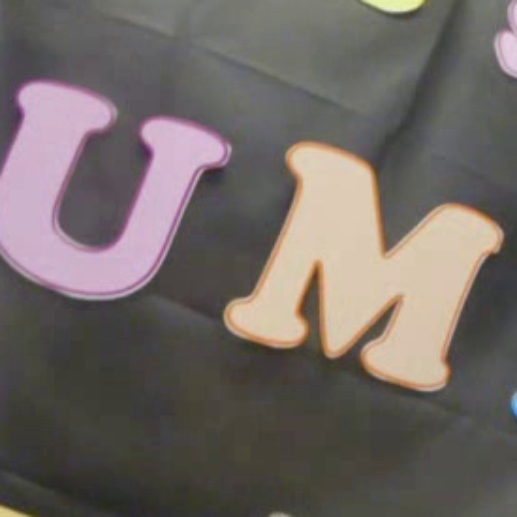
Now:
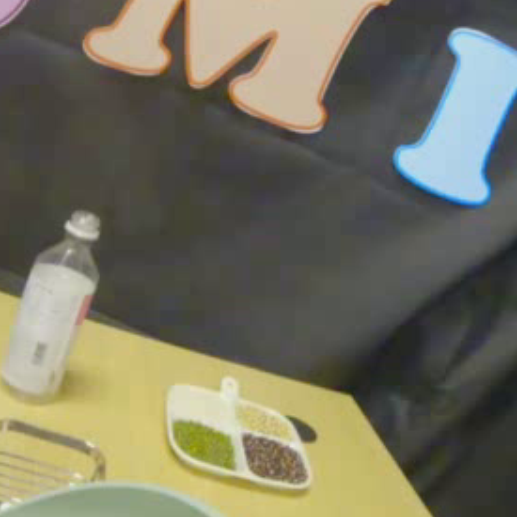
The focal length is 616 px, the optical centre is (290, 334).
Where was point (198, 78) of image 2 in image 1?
[333, 347]
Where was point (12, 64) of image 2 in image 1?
[147, 326]
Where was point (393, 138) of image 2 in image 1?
[510, 384]
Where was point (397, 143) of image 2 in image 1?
[513, 390]
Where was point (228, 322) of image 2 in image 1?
out of view
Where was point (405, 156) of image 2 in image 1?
out of view
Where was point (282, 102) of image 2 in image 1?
[410, 364]
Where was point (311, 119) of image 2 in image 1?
[436, 377]
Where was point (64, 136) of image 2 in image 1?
[204, 398]
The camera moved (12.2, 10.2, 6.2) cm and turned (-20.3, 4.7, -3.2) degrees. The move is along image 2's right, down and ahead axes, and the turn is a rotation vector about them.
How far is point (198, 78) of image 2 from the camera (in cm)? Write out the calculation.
Match in image 1: (333, 347)
Lens distortion: too large to triangulate
Depth by eye ≈ 75.3 cm
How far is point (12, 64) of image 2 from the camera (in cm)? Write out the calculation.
Match in image 1: (147, 326)
Lens distortion: too large to triangulate
Depth by eye ≈ 68.0 cm
